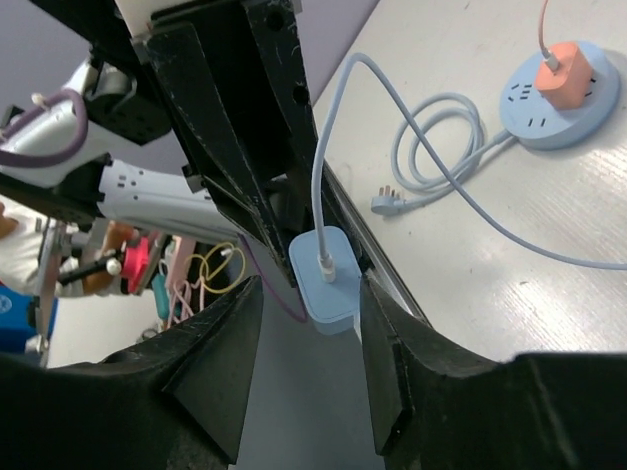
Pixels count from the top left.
**Question:** How far would I have to move to get from the three-pin plug at pixel <386, 203> to the orange adapter at pixel <564, 76> in a straight line?
**Answer:** 25.0 cm

**Question:** The orange adapter at pixel <564, 76> nearer to the lens than the three-pin plug at pixel <386, 203>? (yes/no)
**Answer:** yes

**Question:** What depth does the camera see the round power strip at pixel <596, 111> at?
**Answer:** 34.3 cm

**Question:** Where along the depth axis is the point at <82, 193>, counting from the camera?
**Answer:** 46.0 cm

**Question:** Next, the distance between the point at <419, 194> and the round power strip at pixel <596, 111>.
**Answer:** 21.5 cm

